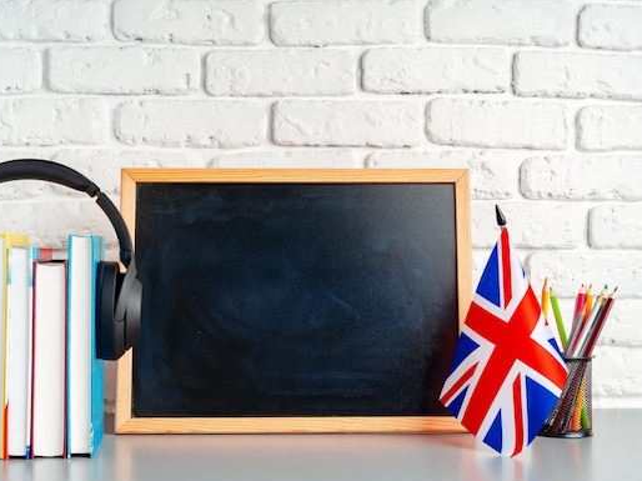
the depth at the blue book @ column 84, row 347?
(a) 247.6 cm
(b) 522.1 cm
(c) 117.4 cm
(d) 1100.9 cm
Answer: c
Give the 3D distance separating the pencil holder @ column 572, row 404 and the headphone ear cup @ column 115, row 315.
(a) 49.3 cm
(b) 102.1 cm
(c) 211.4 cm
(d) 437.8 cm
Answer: a
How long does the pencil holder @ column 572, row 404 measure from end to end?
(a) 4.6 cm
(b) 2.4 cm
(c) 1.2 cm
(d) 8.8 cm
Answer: d
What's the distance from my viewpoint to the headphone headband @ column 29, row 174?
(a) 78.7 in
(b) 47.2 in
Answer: b
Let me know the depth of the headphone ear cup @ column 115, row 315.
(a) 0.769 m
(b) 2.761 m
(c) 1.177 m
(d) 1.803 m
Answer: c
